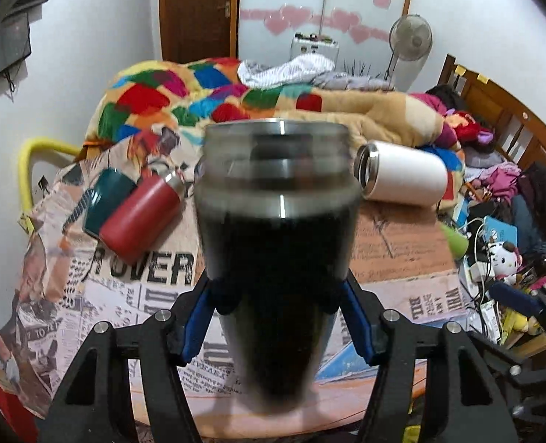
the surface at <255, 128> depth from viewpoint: 6.9 cm.
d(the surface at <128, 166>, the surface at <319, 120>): 52.5 cm.
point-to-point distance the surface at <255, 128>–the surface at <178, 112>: 68.0 cm.
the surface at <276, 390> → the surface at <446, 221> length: 69.5 cm.
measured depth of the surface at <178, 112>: 60.2 cm.
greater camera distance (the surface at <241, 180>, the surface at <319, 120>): The surface at <319, 120>.
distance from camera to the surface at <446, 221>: 54.9 cm.
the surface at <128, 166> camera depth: 46.0 cm.
